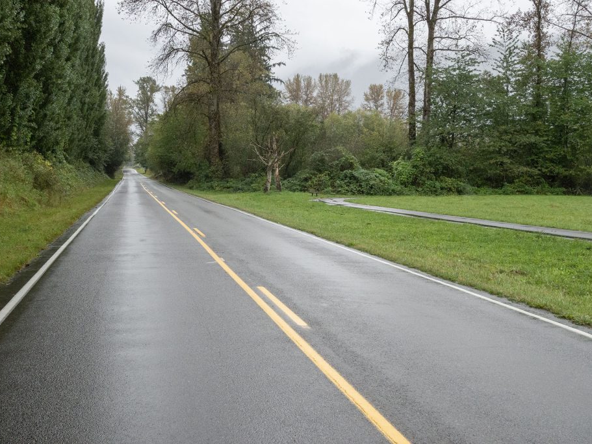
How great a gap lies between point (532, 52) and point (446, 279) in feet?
122

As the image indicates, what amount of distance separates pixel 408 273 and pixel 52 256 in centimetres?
779

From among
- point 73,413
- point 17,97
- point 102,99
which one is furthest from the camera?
point 102,99

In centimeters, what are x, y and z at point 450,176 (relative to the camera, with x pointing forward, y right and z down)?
(3716, 1202, -353)

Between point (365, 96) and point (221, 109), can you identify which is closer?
point (221, 109)

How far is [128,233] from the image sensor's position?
48.7 feet

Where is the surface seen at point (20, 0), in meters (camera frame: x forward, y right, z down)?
(20.92, -11.90, -9.58)

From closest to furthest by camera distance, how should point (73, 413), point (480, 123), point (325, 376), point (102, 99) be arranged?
point (73, 413) < point (325, 376) < point (480, 123) < point (102, 99)

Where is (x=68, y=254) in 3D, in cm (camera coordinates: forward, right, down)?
(1108, -521, 75)

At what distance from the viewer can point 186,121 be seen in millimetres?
49777

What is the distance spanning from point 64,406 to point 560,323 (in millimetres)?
5849

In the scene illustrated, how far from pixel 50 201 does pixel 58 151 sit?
432 inches

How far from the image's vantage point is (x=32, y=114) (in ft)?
80.9

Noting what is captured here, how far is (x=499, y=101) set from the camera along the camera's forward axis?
122ft

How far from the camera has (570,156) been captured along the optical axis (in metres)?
36.5

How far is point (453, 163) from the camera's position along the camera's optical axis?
1446 inches

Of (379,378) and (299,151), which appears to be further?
(299,151)

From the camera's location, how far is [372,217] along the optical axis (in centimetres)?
1951

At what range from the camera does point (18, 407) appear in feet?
12.2

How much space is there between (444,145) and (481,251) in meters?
27.9

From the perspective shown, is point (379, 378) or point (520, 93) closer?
point (379, 378)

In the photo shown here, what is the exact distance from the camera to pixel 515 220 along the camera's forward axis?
57.9 ft

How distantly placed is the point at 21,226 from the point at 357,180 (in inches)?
1003
